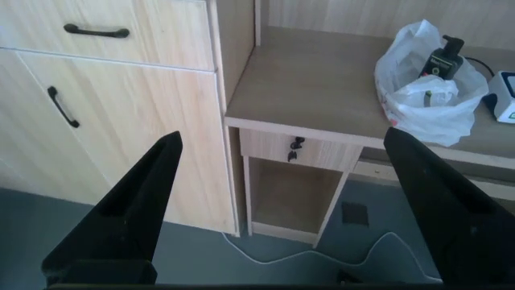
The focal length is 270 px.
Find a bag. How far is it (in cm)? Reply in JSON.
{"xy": [437, 122], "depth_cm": 48.0}
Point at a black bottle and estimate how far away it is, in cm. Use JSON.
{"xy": [444, 63], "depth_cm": 54.8}
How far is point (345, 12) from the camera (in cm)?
73.2
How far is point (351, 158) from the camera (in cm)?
58.9
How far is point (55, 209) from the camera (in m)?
1.053
